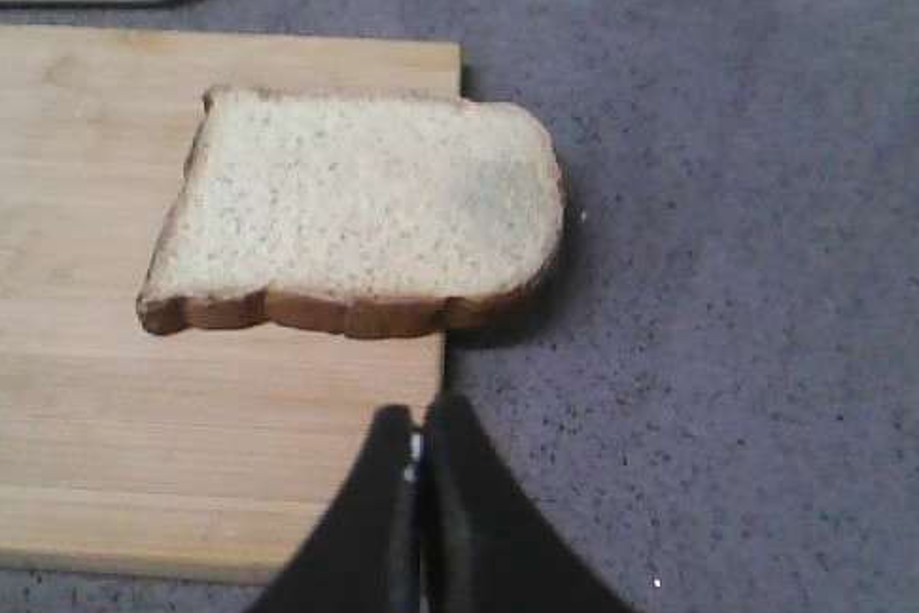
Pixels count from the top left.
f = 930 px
The span of the bread from edge to edge is 13.6 cm.
